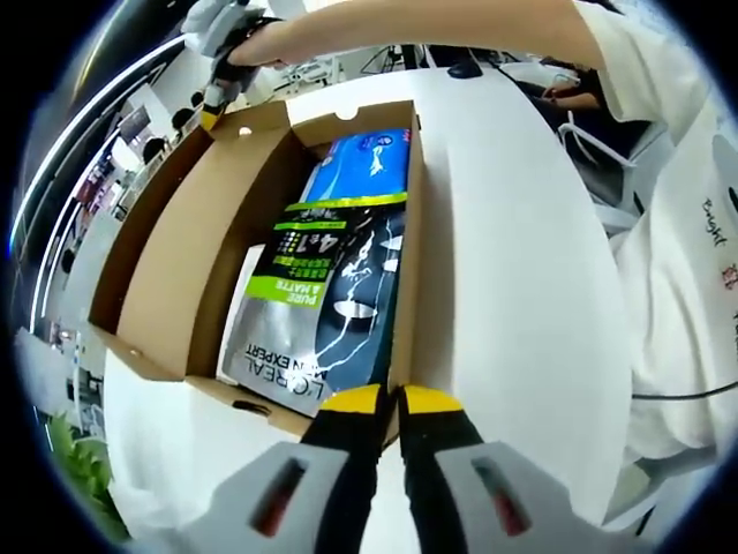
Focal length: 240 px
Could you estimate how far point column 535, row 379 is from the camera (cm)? 15.8 centimeters.
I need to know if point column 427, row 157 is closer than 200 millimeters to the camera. No.
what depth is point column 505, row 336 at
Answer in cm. 17.9 centimeters.
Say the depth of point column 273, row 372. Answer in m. 0.131 meters.
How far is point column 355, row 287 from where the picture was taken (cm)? 14.7 centimeters.
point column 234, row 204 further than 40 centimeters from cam No.
